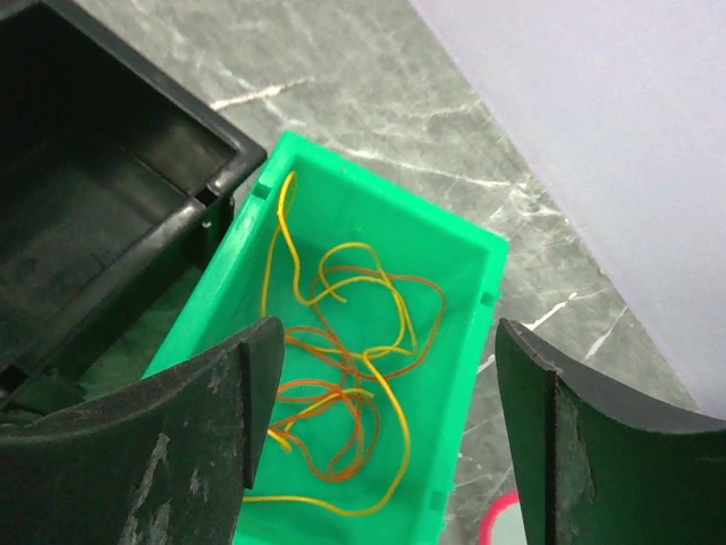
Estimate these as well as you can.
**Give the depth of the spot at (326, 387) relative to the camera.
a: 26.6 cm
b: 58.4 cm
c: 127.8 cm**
a

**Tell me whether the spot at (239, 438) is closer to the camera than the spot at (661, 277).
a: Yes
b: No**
a

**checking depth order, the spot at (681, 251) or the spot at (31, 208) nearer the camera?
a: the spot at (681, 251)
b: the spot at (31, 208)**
b

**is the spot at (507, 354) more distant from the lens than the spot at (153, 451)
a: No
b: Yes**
b

